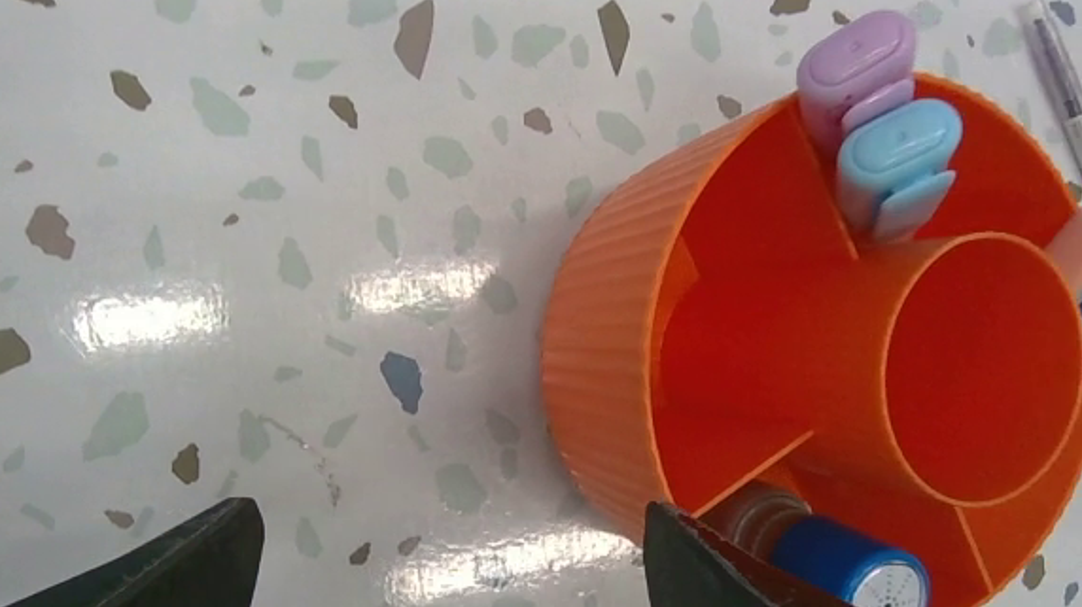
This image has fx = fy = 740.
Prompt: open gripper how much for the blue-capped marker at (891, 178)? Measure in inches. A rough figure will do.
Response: About 1 inch across.

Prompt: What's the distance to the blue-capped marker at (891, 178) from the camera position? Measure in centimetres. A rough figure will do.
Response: Looks like 15 centimetres.

